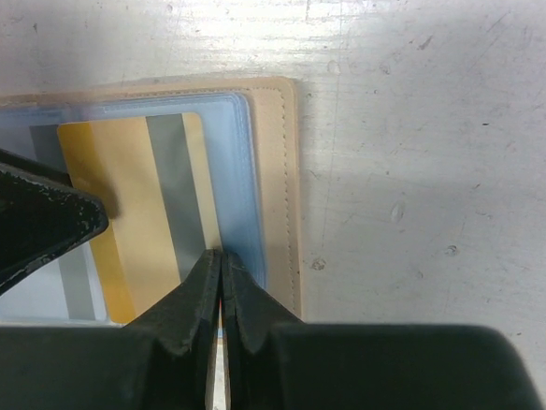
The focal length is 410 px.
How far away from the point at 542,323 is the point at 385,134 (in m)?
0.08

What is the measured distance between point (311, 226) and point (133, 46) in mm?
88

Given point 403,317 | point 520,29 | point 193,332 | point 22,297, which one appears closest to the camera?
point 193,332

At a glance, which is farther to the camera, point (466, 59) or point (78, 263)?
point (78, 263)

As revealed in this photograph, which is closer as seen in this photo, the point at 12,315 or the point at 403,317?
the point at 403,317

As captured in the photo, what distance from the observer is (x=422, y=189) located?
0.438ft

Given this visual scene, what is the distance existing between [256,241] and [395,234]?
0.05 meters

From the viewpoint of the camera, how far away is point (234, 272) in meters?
0.12

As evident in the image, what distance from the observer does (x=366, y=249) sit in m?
0.14

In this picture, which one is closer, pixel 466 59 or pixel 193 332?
pixel 193 332

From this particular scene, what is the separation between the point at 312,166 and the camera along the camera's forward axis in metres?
0.14

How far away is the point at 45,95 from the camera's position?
0.15 meters

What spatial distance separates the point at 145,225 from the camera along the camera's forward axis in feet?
0.48

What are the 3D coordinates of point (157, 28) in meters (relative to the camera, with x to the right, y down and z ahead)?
(-0.039, -0.059, 0.133)

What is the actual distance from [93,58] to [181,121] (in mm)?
43

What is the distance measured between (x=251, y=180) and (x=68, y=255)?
0.283ft

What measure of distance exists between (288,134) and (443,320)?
0.08 metres

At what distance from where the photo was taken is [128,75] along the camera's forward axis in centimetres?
14.0

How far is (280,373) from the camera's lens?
0.03m

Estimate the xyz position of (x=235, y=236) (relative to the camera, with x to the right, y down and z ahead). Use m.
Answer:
(-0.014, 0.011, 0.144)

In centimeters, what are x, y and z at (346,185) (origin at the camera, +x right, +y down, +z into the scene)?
(2.4, -0.6, 13.8)

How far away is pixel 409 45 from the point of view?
0.399ft

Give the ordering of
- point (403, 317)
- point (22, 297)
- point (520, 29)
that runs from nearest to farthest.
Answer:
1. point (520, 29)
2. point (403, 317)
3. point (22, 297)
